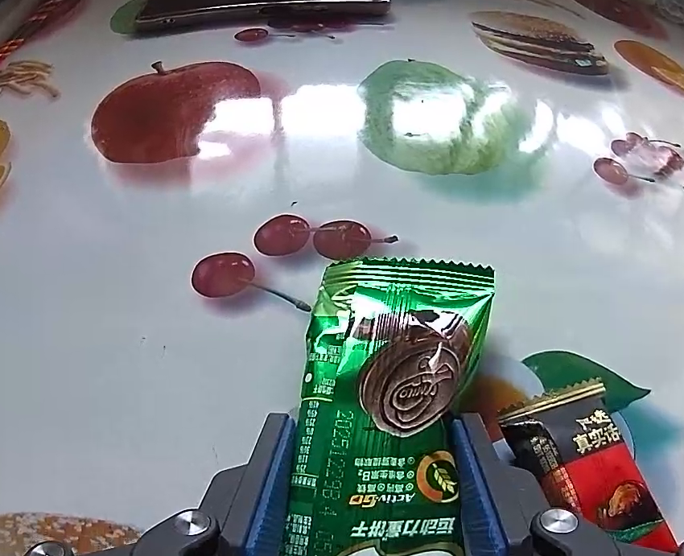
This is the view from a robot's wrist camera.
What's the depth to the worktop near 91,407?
13.1 centimetres.
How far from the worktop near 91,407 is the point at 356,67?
19.8 centimetres.
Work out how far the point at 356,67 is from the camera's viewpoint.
23.8 centimetres.
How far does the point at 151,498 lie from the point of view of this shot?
11.7 centimetres.
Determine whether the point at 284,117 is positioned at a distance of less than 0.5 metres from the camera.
Yes.
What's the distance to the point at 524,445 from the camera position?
11.8 centimetres.
